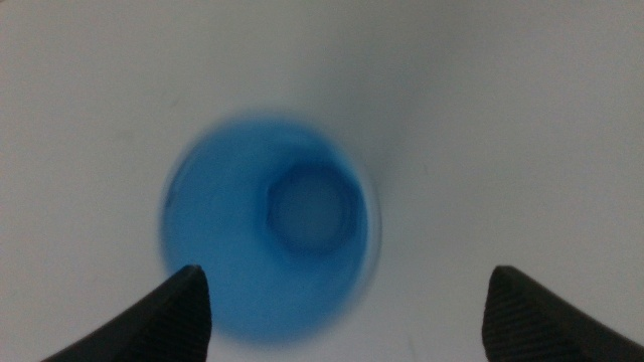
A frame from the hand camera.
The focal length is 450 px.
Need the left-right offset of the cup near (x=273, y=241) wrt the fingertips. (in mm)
left: 29mm
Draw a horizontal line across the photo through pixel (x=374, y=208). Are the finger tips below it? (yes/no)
yes
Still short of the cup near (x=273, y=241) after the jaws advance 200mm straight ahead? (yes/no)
no
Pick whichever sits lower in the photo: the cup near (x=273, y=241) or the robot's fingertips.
the robot's fingertips
